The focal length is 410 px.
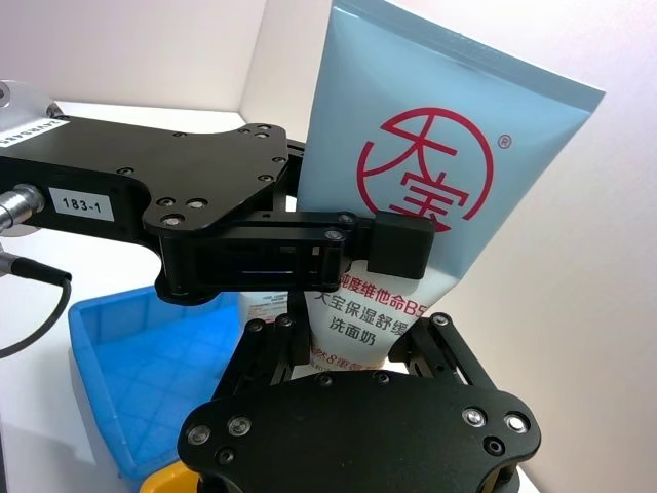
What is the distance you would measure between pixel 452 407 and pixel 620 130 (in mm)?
387

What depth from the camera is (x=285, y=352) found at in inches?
5.73

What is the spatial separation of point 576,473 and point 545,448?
0.121ft

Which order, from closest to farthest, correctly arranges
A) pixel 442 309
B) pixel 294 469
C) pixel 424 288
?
pixel 294 469
pixel 424 288
pixel 442 309

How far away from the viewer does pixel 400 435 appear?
0.104 metres

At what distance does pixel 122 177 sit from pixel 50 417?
35.0 centimetres

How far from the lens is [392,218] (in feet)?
0.430

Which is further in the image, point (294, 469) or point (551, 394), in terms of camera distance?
point (551, 394)

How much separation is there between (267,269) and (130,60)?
802 mm

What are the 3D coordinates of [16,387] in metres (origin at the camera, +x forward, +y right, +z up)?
(0.374, -0.294, -0.133)

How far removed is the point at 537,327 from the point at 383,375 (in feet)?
1.355

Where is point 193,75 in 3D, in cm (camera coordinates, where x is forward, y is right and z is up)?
(83.7, -28.6, 35.6)

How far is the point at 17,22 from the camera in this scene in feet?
2.089

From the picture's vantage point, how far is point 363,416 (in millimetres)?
110

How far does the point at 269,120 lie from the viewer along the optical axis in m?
0.840

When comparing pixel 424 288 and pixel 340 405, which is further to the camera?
pixel 424 288

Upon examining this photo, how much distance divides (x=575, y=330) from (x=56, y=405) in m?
0.528

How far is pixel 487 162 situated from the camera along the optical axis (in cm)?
12.1

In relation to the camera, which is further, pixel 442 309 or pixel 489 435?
pixel 442 309

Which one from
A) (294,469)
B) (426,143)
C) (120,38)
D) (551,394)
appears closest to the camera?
(294,469)

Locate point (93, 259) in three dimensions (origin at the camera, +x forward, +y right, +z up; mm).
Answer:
(515, -305, -18)

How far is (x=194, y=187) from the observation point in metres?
0.134

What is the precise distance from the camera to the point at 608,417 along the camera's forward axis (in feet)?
1.375
